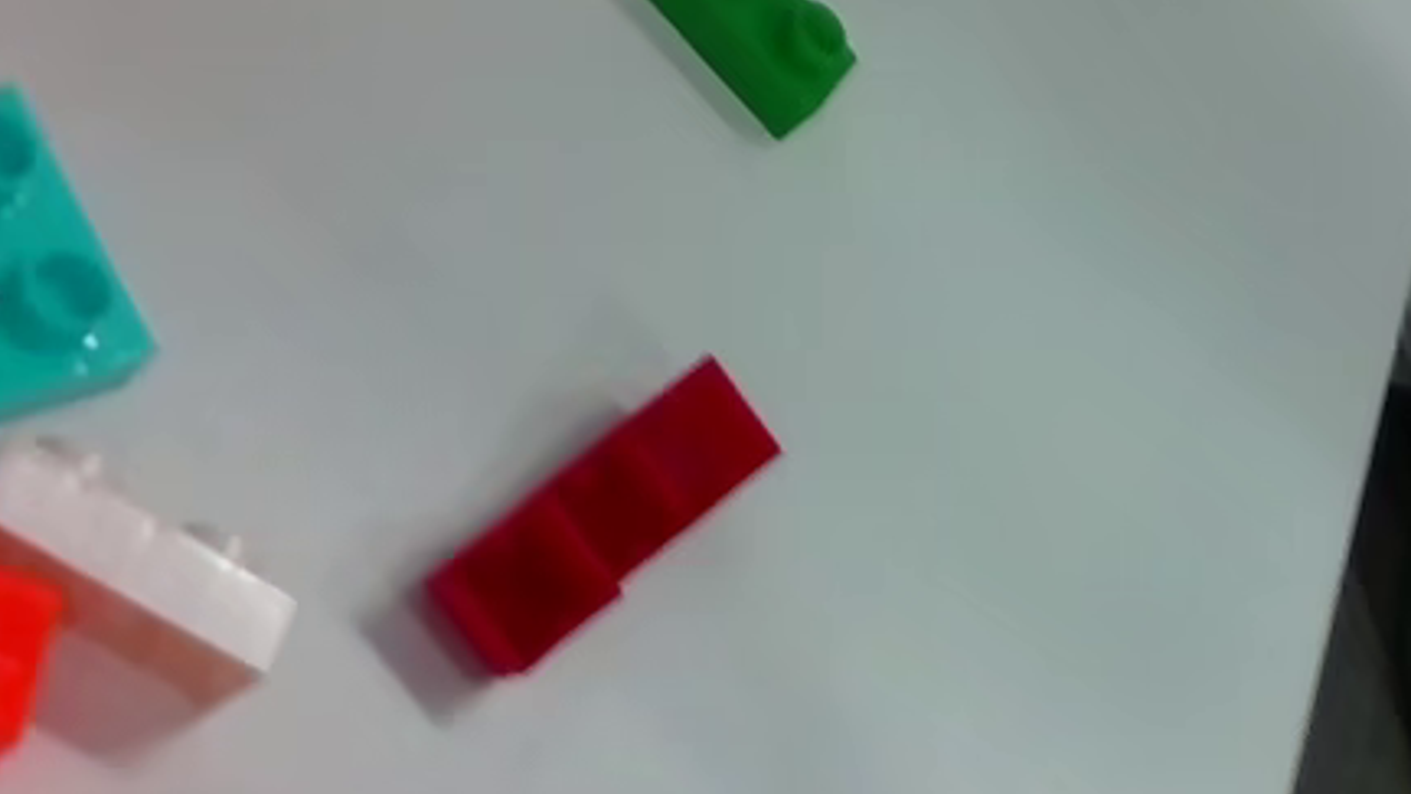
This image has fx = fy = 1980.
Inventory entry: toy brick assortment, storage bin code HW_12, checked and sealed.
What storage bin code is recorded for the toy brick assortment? HW_12
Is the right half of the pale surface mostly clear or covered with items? The right half of the pale surface is mostly clear.
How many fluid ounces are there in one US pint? 16 fluid ounces
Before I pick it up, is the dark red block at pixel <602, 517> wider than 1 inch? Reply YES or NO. NO.
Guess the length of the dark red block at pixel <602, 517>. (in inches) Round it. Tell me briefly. About 2 inches, I think.
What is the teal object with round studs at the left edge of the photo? A toy building block
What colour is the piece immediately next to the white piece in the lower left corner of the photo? Bright red
